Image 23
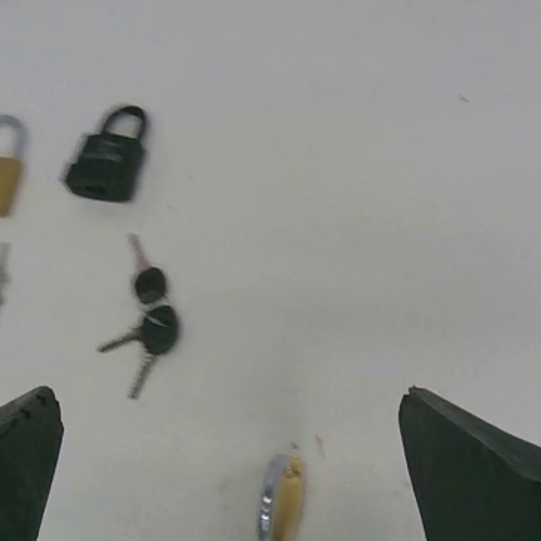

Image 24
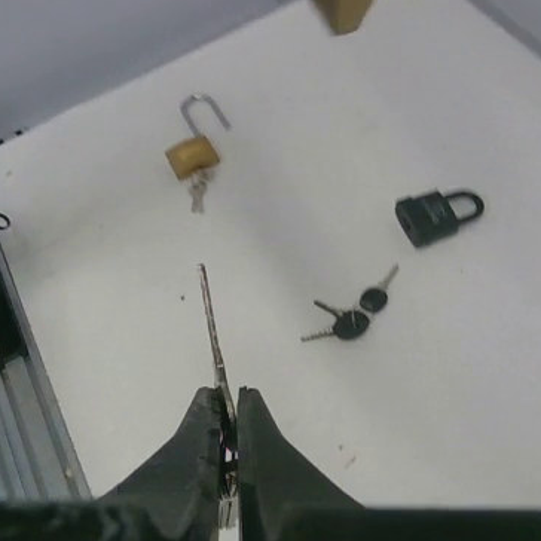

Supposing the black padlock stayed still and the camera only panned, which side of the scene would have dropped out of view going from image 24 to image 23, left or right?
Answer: left
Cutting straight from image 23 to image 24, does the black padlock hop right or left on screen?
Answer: right
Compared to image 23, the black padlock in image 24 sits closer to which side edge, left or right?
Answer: right
